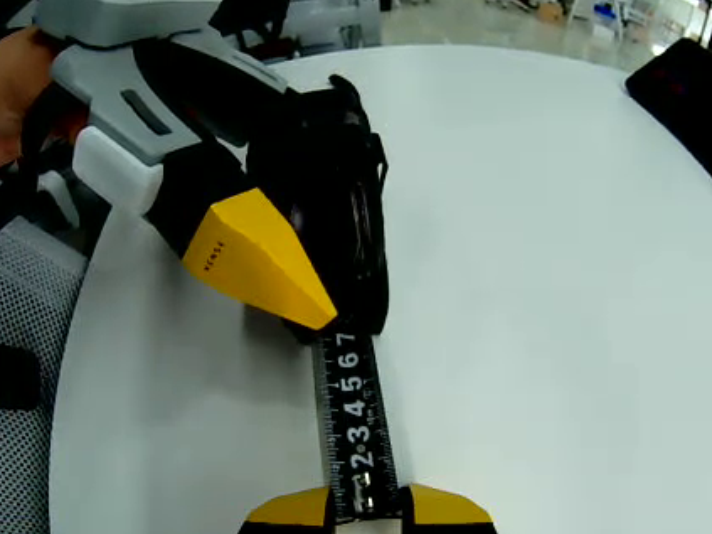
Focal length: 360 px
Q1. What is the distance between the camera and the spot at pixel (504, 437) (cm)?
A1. 12.0 cm.

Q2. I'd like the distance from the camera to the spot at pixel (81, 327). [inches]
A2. 7.0 in.

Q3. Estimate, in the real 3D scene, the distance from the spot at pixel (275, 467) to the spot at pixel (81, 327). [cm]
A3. 16.0 cm.

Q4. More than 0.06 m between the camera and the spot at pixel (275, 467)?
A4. Yep.

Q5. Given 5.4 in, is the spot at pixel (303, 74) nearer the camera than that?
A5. Nope.

